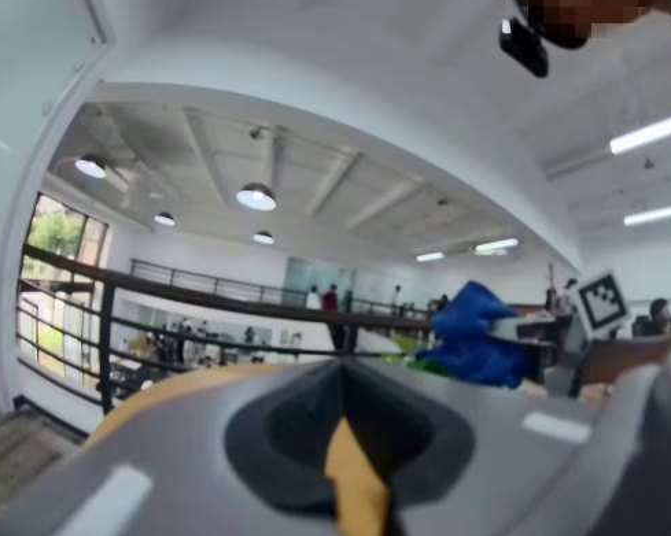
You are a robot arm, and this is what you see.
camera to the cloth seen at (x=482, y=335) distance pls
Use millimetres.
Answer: 231
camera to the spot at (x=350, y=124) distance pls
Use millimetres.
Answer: 1182
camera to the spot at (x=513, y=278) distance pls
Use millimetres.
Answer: 4341
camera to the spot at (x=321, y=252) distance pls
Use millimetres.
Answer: 6446
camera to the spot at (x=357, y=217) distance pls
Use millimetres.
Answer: 5825
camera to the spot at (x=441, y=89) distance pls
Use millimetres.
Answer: 1627
